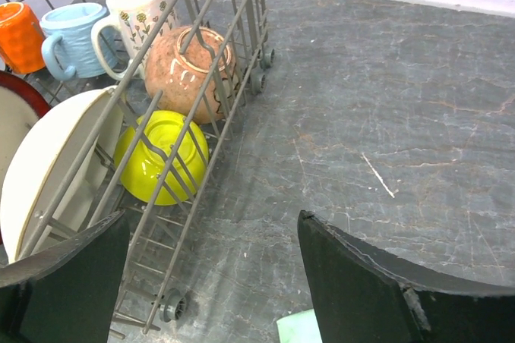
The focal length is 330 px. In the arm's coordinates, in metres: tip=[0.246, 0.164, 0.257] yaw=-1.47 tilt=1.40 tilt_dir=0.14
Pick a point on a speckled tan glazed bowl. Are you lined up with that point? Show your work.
Speckled tan glazed bowl: pixel (176, 71)
Where the gripper would land, going straight down: (264, 302)
Gap right in the image ≈ -0.072 m
Gap up in the image ≈ 0.235 m
Image right, in the arm's axes = (cos(yaw), sin(yaw)) = (cos(-1.47), sin(-1.47)) = (0.101, -0.995)
Image up, in the arm's axes = (-sin(yaw), cos(yaw)) = (0.995, 0.101)
Move = gap right * image right + gap up * image up = -0.072 * (0.101, -0.995) + 0.235 * (0.995, 0.101) = (0.227, 0.095) m
New position = tip + move = (0.246, 0.164) + (0.227, 0.095) = (0.473, 0.259) m
Distance to move = sqrt(0.227^2 + 0.095^2) = 0.246 m
Lined up (within 0.02 m)? 0.246 >= 0.02, so no
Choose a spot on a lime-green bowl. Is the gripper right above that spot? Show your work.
Lime-green bowl: pixel (145, 165)
Where the gripper would land, going straight down: (264, 302)
Gap right in the image ≈ -0.107 m
Gap up in the image ≈ 0.126 m
Image right, in the arm's axes = (cos(yaw), sin(yaw)) = (cos(-1.47), sin(-1.47)) = (0.101, -0.995)
Image up, in the arm's axes = (-sin(yaw), cos(yaw)) = (0.995, 0.101)
Move = gap right * image right + gap up * image up = -0.107 * (0.101, -0.995) + 0.126 * (0.995, 0.101) = (0.115, 0.119) m
New position = tip + move = (0.246, 0.164) + (0.115, 0.119) = (0.361, 0.283) m
Distance to move = sqrt(0.115^2 + 0.119^2) = 0.165 m
Lined up (within 0.02 m)? 0.165 >= 0.02, so no
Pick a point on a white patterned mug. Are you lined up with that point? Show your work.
White patterned mug: pixel (134, 16)
Where the gripper would land, going straight down: (264, 302)
Gap right in the image ≈ -0.127 m
Gap up in the image ≈ 0.323 m
Image right, in the arm's axes = (cos(yaw), sin(yaw)) = (cos(-1.47), sin(-1.47)) = (0.101, -0.995)
Image up, in the arm's axes = (-sin(yaw), cos(yaw)) = (0.995, 0.101)
Move = gap right * image right + gap up * image up = -0.127 * (0.101, -0.995) + 0.323 * (0.995, 0.101) = (0.309, 0.159) m
New position = tip + move = (0.246, 0.164) + (0.309, 0.159) = (0.555, 0.323) m
Distance to move = sqrt(0.309^2 + 0.159^2) = 0.348 m
Lined up (within 0.02 m)? 0.348 >= 0.02, so no
